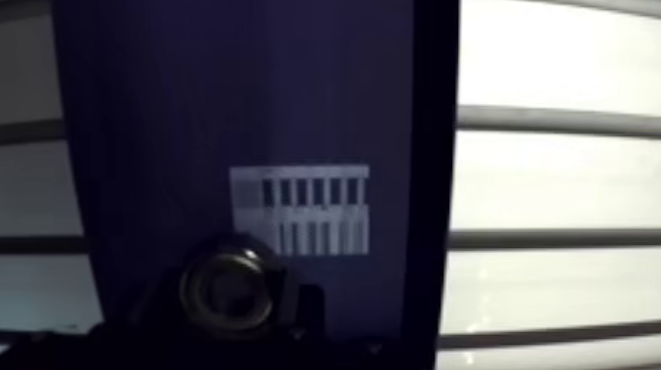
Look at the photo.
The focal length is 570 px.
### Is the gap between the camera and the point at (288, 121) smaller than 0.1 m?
no

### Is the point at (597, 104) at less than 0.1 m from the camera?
no

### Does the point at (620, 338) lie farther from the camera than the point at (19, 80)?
yes

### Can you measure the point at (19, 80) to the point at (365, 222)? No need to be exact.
Close to 0.15 m.

